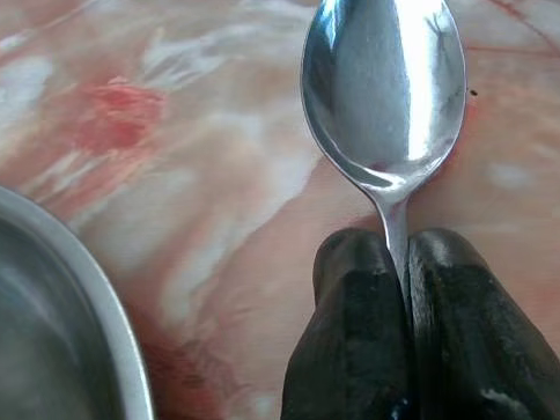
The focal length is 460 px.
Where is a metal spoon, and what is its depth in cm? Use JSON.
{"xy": [384, 81], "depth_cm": 12.1}
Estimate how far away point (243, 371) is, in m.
0.113
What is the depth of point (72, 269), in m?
0.119
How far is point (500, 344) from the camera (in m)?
0.060
